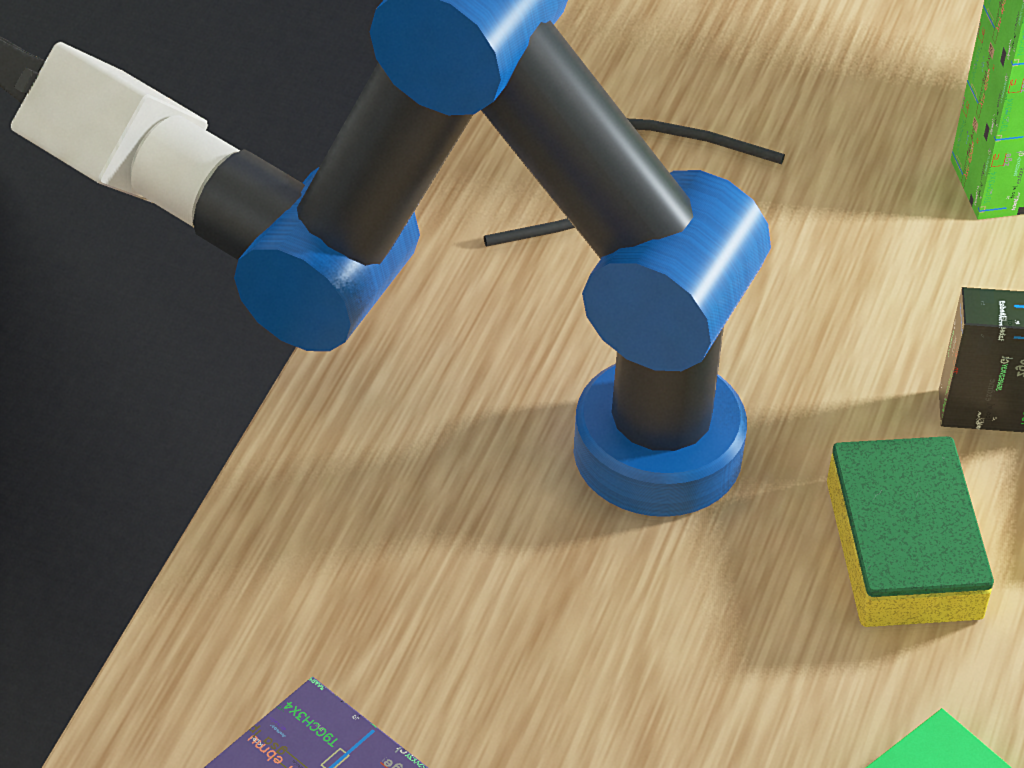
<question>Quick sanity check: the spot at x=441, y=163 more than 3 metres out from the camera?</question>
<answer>Nope.</answer>
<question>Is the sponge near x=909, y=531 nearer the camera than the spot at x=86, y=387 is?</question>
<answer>Yep.</answer>
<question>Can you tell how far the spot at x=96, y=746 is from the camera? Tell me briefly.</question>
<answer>Looks like 1.24 metres.</answer>
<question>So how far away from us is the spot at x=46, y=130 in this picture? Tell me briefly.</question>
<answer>It's roughly 1.35 metres from the lens.</answer>
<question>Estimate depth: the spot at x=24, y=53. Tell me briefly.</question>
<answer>1.38 metres, roughly.</answer>
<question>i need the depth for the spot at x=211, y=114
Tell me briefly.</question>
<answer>The spot at x=211, y=114 sits about 2.65 metres away.</answer>
